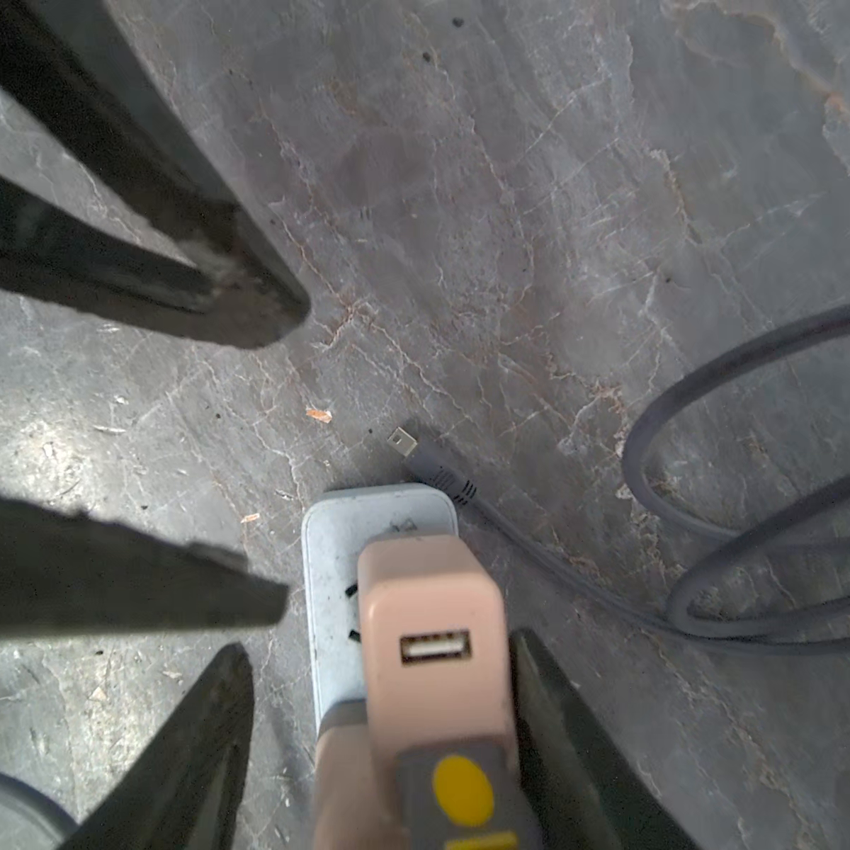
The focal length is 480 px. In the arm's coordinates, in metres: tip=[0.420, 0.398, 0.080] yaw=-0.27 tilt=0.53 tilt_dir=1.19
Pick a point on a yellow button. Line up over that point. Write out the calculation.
Yellow button: pixel (465, 790)
Going straight down, the gripper lands at: (372, 683)
Gap right in the image: about 0.013 m
Gap up in the image: about -0.007 m
Image right, in the arm's axes = (cos(yaw), sin(yaw)) = (cos(-0.27), sin(-0.27)) = (0.964, -0.267)
Image up, in the arm's axes = (-sin(yaw), cos(yaw)) = (0.267, 0.964)
Move = gap right * image right + gap up * image up = 0.013 * (0.964, -0.267) + (-0.007) * (0.267, 0.964) = (0.011, -0.010) m
Goal = tip + move = (0.420, 0.398) + (0.011, -0.010) = (0.431, 0.388) m
Length of the move = sqrt(0.011^2 + (-0.010)^2) = 0.015 m
Lined up to begin with (within 0.02 m)? 0.015 < 0.02, so yes
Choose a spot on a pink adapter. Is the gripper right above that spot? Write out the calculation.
Pink adapter: pixel (427, 588)
Going straight down, the gripper lands at: (372, 683)
Gap right in the image: about 0.009 m
Gap up in the image: about 0.019 m
Image right, in the arm's axes = (cos(yaw), sin(yaw)) = (cos(-0.27), sin(-0.27)) = (0.964, -0.267)
Image up, in the arm's axes = (-sin(yaw), cos(yaw)) = (0.267, 0.964)
Move = gap right * image right + gap up * image up = 0.009 * (0.964, -0.267) + 0.019 * (0.267, 0.964) = (0.014, 0.016) m
Goal = tip + move = (0.420, 0.398) + (0.014, 0.016) = (0.434, 0.414) m
Length of the move = sqrt(0.014^2 + 0.016^2) = 0.021 m
Lined up (within 0.02 m)? 0.021 >= 0.02, so no
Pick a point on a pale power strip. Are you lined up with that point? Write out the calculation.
Pale power strip: pixel (338, 544)
Going straight down, the gripper lands at: (372, 683)
Gap right in the image: about -0.007 m
Gap up in the image: about 0.019 m
Image right, in the arm's axes = (cos(yaw), sin(yaw)) = (cos(-0.27), sin(-0.27)) = (0.964, -0.267)
Image up, in the arm's axes = (-sin(yaw), cos(yaw)) = (0.267, 0.964)
Move = gap right * image right + gap up * image up = -0.007 * (0.964, -0.267) + 0.019 * (0.267, 0.964) = (-0.002, 0.020) m
Goal = tip + move = (0.420, 0.398) + (-0.002, 0.020) = (0.418, 0.418) m
Length of the move = sqrt((-0.002)^2 + 0.020^2) = 0.02010 m
Lined up (within 0.02 m)? 0.02010 >= 0.02, so no
